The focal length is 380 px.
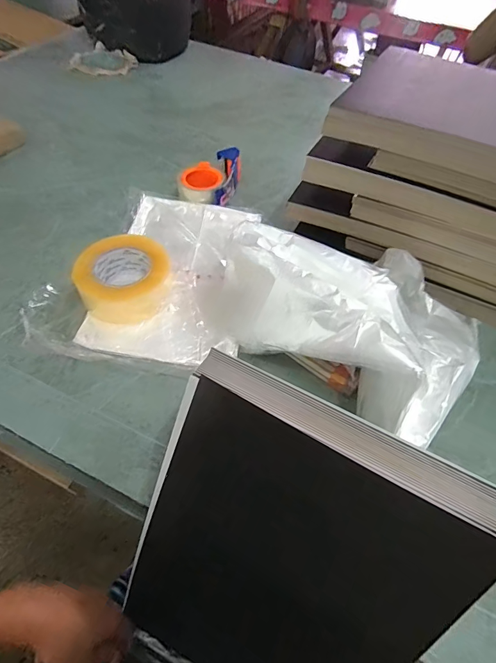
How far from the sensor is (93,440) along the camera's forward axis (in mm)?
462

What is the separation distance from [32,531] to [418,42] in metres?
2.481

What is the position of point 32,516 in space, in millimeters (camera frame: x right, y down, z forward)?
(-667, 571, 1231)

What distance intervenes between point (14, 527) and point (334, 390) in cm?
121.2

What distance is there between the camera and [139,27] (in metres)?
1.053

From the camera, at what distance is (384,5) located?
1693 millimetres

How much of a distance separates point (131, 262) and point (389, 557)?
55.8 cm

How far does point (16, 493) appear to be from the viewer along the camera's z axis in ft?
4.138

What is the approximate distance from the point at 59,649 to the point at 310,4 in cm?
236.7

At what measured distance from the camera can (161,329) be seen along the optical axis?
535 millimetres

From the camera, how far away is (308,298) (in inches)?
17.95

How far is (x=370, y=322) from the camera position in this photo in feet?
1.376

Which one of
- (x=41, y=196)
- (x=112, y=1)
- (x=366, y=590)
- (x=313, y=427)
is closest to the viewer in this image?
(x=313, y=427)

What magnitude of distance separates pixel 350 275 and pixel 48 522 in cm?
123.5

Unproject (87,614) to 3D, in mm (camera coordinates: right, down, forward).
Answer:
(-143, 251, 358)

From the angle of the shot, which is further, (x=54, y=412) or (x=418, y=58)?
(x=418, y=58)

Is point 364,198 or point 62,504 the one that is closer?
point 364,198

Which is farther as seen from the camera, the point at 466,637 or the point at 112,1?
the point at 112,1

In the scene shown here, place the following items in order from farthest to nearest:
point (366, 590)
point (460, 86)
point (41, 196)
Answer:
1. point (41, 196)
2. point (460, 86)
3. point (366, 590)

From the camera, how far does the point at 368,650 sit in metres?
0.503

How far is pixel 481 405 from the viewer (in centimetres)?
50.8

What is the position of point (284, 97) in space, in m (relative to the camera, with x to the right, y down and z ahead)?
(0.106, -0.683, 1.087)

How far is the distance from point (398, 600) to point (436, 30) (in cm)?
218.5
